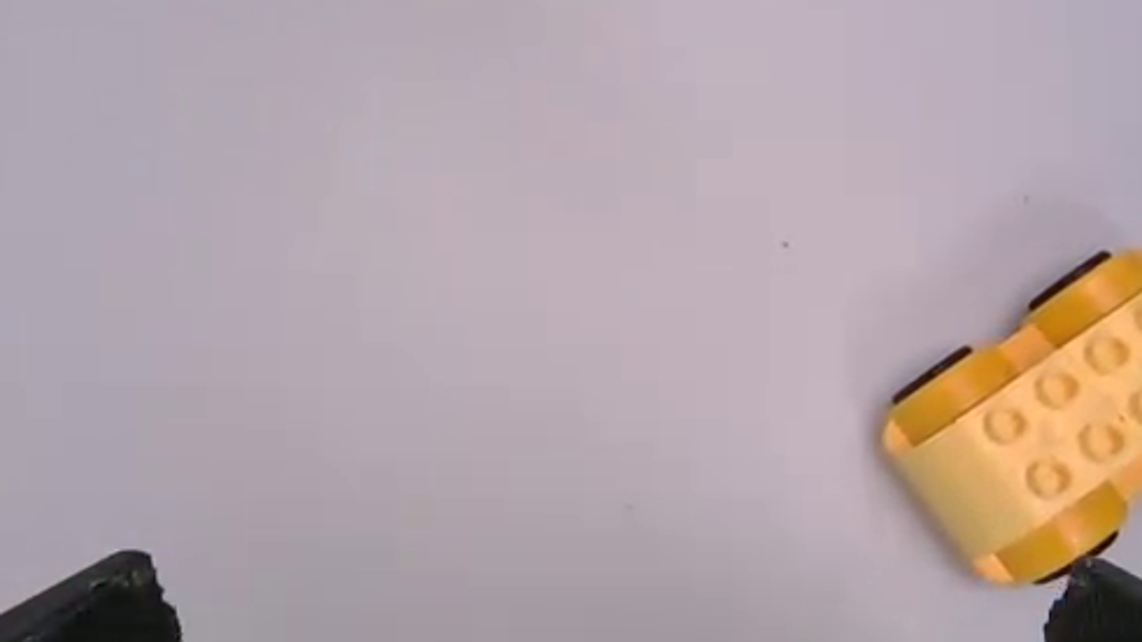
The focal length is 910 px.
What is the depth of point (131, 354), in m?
0.308
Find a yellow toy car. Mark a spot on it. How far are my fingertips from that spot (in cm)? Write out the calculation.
Where the fingertips would meet: pixel (608, 608), depth: about 9.5 cm
Yellow toy car: pixel (1129, 384), depth: about 22.5 cm
Forward = object depth - fingertip depth = 22.5 - 9.5 = 13.0 cm
Right of the fingertips: about 13.1 cm
Down from the fingertips: about -0.8 cm
Straight-line distance = sqrt(forward^2 + right^2 + down^2) = sqrt(13.0^2 + 13.1^2 + (-0.8)^2) = 18.5 cm
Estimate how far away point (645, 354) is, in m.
0.282
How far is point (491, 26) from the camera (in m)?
0.323
